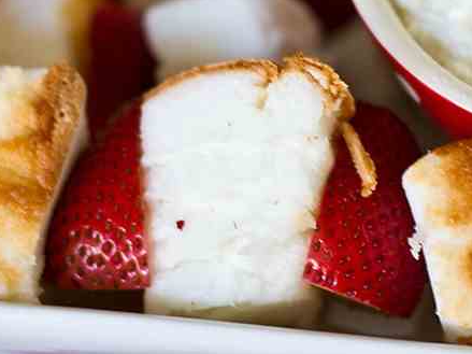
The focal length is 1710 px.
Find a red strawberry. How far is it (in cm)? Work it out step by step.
Position in the image: (370, 223)
Edges: (366, 305), (374, 107)
Span in the image = sqrt((374 - 366)^2 + (305 - 107)^2) = 198 px
Actual span ≈ 3.1 cm
Depth = focal length * actual span / span in the image = 1710 * 3.1 / 198 = 26.8 cm
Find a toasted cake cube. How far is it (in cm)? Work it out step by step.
Position in the image: (238, 186)
Edges: (214, 317), (261, 61)
Span in the image = sqrt((261 - 214)^2 + (317 - 61)^2) = 260 px
Actual span ≈ 4.1 cm
Depth = focal length * actual span / span in the image = 1710 * 4.1 / 260 = 27.0 cm
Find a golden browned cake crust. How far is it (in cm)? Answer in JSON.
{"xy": [6, 189], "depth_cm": 26.6}
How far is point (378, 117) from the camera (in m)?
0.280
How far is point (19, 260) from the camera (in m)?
0.265
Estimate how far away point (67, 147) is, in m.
0.274
